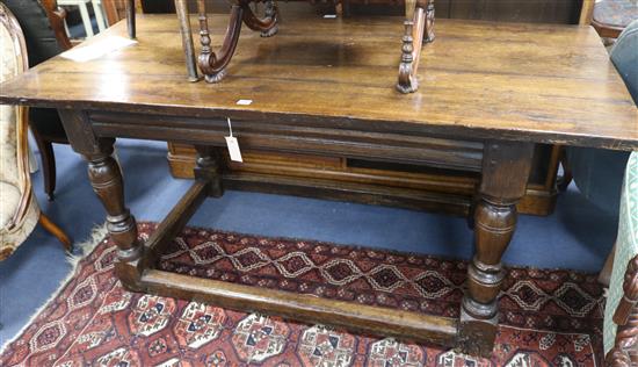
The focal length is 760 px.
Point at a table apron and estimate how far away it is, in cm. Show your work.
Position in the image: (296, 137)
Opposite edges: (87, 120), (480, 155)
Apparent size = √((480 - 87)² + (155 - 120)²) = 395 px
Physical size ≈ 123.5 cm
Distance from the camera = focal length · physical size / apparent size = 760 · 123.5 / 395 = 237.6 cm
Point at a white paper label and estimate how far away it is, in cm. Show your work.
Position in the image: (98, 49)
Opposite edges: (62, 56), (136, 41)
Apparent size = √((136 - 62)² + (56 - 41)²) = 76 px
Physical size ≈ 28.0 cm
Distance from the camera = focal length · physical size / apparent size = 760 · 28.0 / 76 = 280.0 cm
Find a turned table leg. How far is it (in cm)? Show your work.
Position in the image: (492, 242)
Opposite edges: (471, 353), (510, 142)
Apparent size = √((510 - 471)² + (353 - 142)²) = 215 px
Physical size ≈ 67.8 cm
Distance from the camera = focal length · physical size / apparent size = 760 · 67.8 / 215 = 239.7 cm
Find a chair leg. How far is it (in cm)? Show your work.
Position in the image: (46, 165)
Opposite edges: (36, 132), (52, 200)
Apparent size = √((52 - 36)² + (200 - 132)²) = 70 px
Physical size ≈ 32.3 cm
Distance from the camera = focal length · physical size / apparent size = 760 · 32.3 / 70 = 350.7 cm
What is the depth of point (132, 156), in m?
3.960
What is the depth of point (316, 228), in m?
3.311
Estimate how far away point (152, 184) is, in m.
3.699
